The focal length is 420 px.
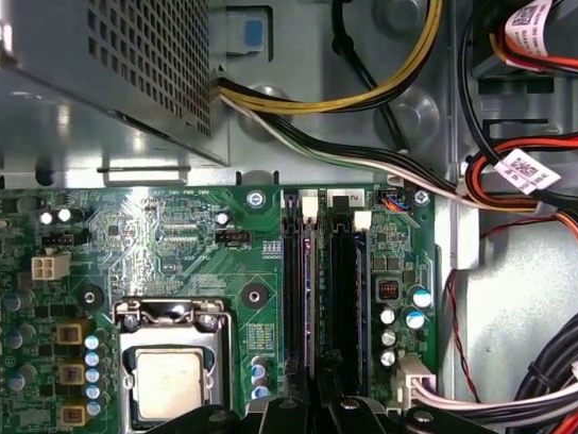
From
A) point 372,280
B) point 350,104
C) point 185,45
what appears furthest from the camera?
point 372,280

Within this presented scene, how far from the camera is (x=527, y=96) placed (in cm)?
18.8

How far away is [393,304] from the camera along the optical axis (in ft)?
0.59

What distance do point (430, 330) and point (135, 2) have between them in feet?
0.54

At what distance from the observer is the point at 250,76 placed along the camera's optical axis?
19.6 centimetres

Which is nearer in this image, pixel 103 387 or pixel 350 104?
pixel 350 104

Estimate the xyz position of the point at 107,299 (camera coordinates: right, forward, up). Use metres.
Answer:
(-0.082, 0.190, -0.037)

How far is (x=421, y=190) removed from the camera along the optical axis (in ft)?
0.60

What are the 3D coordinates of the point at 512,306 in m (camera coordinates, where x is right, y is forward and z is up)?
(0.106, 0.201, -0.043)

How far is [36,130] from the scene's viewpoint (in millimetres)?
87

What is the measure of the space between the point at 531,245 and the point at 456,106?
7.5cm

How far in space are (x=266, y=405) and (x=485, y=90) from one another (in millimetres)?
162

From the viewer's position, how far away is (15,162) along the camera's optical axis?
0.15 meters

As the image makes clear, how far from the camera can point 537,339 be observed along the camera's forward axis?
20.3 centimetres

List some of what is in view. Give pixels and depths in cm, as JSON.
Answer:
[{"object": "power supply", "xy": [106, 45], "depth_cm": 7.1}, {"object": "processor socket", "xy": [170, 376], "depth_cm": 18.5}]

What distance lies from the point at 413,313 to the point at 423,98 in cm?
9.7

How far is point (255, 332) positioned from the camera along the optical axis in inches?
7.42

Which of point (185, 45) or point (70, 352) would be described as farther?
point (70, 352)
